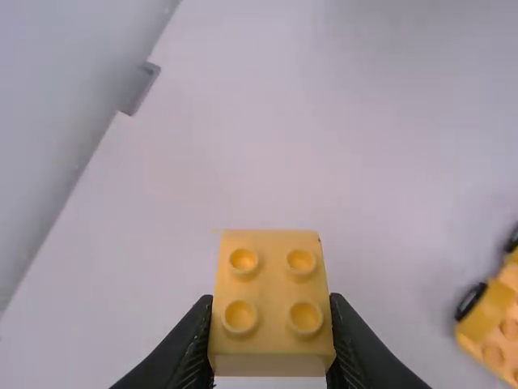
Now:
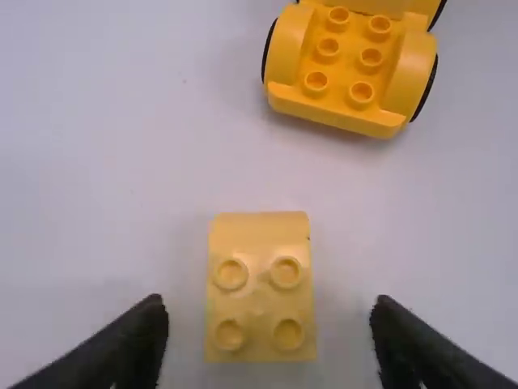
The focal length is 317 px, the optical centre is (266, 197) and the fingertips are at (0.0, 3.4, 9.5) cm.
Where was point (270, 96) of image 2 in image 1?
[457, 339]
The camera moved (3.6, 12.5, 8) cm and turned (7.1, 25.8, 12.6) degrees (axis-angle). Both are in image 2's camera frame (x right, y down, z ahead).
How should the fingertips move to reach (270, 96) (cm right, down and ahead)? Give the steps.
Match in image 1: (457, 339)
Lens distortion: small
Without the rotation = (457, 339) rotated by (-7.1, -25.8, -12.6) degrees = (327, 335)
Shift in y = 335 - 96 = 239 px
Pixels from centre = 335 - 197 = 138 px
Depth = (focal length · move down - pixels from centre · move ahead) / shift = (317 · 12.5 - 138 · 8) / 239 = (3962.5 - 1104) / 239 = 2858.5 / 239 = 12.0 cm
Right of the camera = (x - centre x) · depth / focal length = (270 - 266) · 12.0 / 317 = 0.2 cm
Down from the camera = (y - centre y) · depth / focal length = (96 - 197) · 12.0 / 317 = -3.8 cm
From the fingertips = (right, down, depth) - fingertips = (0.2, -3.8, 12.0) - (0.0, 3.4, 9.5) = (0.2, -7.2, 2.5) cm
Would the fingertips close on that exact spot? no
